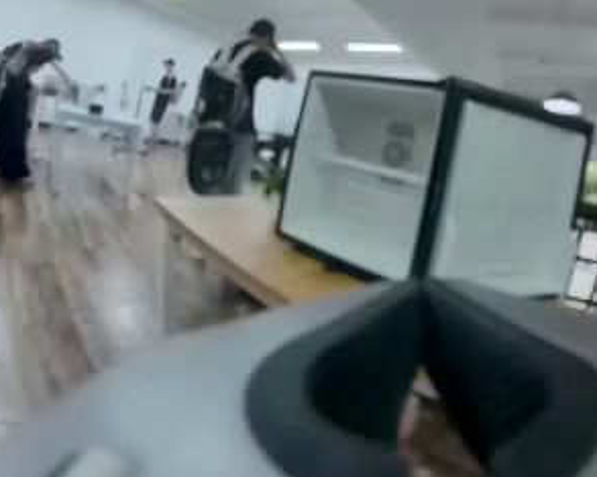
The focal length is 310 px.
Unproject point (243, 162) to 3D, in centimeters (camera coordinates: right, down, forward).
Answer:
(-37.0, -47.6, 205.3)

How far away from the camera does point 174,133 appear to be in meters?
5.15

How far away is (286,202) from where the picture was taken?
0.83m

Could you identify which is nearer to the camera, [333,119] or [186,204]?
[333,119]

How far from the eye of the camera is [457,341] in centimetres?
8.7

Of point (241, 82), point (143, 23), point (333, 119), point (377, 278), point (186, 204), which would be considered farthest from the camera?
point (143, 23)

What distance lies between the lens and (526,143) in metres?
0.48

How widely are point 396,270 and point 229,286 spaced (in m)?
1.66

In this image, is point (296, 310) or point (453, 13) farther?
point (453, 13)

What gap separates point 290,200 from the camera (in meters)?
0.83

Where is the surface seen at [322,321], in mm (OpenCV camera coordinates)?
(5, 21, 82)

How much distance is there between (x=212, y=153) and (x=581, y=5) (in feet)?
14.31

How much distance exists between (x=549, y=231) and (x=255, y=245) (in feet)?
2.37

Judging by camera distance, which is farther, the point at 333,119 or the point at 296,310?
the point at 333,119

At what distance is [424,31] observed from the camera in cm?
239.5

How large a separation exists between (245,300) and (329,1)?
12.471 feet

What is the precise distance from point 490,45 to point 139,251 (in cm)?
513.9

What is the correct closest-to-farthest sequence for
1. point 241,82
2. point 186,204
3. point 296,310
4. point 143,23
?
1. point 296,310
2. point 186,204
3. point 241,82
4. point 143,23

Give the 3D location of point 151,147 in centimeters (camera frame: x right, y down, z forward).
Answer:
(-240.2, -128.2, 495.7)

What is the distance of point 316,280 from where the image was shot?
735 mm

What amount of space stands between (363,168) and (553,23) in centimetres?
409.2

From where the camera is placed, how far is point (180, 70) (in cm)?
491.9

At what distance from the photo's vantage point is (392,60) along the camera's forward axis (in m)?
4.23
